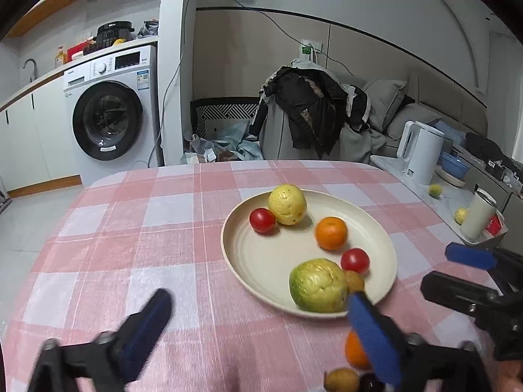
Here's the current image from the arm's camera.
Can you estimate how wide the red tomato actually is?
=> roughly 1.2 inches
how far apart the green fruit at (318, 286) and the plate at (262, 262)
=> I get 3.3 inches.
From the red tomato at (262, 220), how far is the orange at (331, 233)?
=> Roughly 3.1 inches in a straight line.
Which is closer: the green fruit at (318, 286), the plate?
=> The green fruit.
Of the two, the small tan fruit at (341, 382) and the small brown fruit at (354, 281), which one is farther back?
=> I'd go with the small brown fruit.
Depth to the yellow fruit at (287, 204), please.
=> Approximately 10.2 inches.
